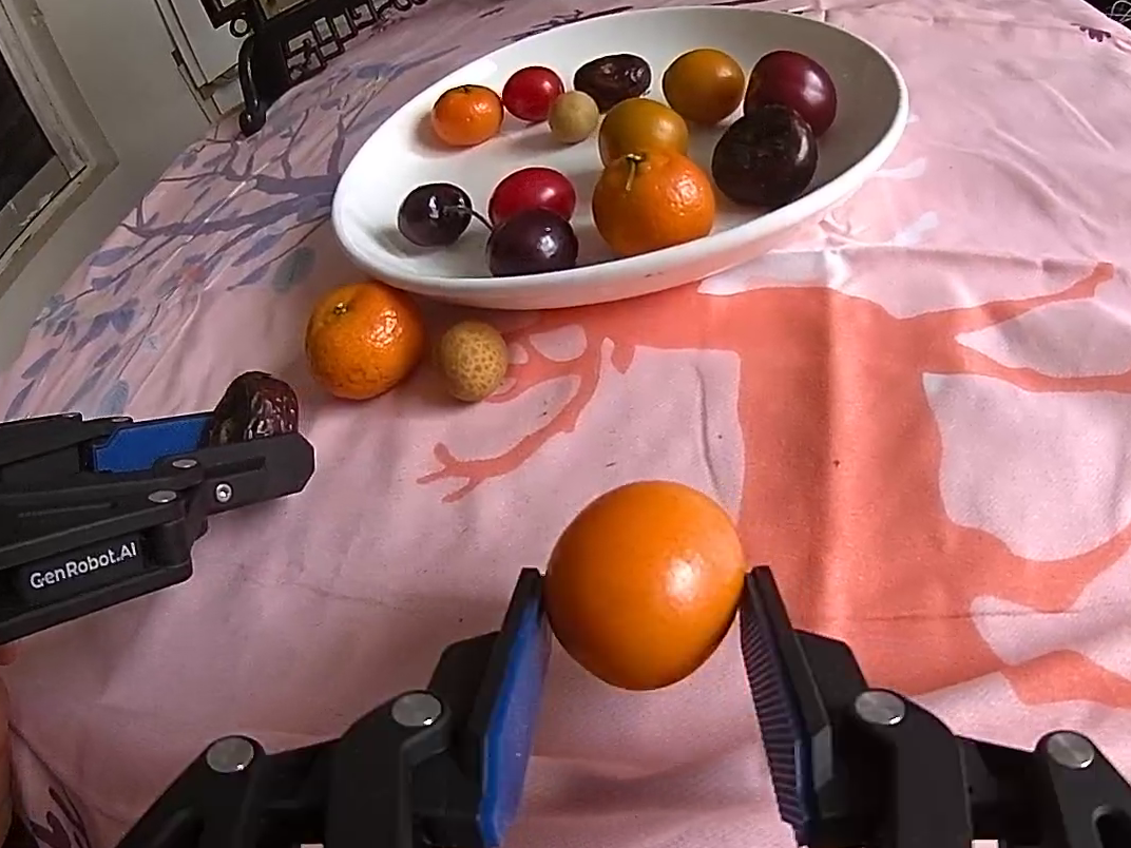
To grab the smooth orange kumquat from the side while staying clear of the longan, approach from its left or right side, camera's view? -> right
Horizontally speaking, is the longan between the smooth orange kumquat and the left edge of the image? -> yes
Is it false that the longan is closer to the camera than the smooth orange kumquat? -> yes
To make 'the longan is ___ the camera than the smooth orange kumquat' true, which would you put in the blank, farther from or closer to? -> farther from
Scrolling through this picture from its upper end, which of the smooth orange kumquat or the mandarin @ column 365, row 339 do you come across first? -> the mandarin
